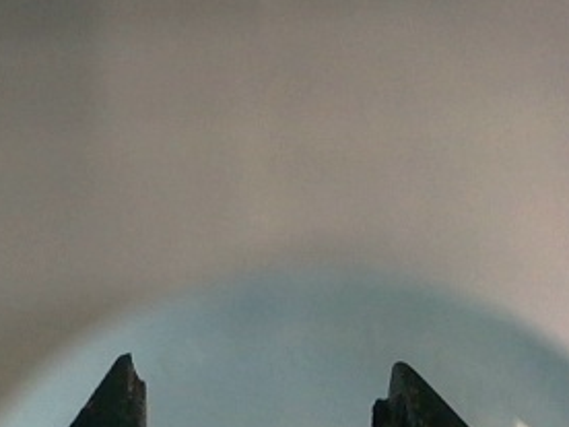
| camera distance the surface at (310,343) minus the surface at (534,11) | -6.1 centimetres |
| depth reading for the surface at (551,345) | 20.6 centimetres |
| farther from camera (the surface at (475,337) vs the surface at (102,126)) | the surface at (102,126) |
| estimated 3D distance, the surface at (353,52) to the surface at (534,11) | 6.0 centimetres |
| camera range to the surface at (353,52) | 26.0 centimetres |
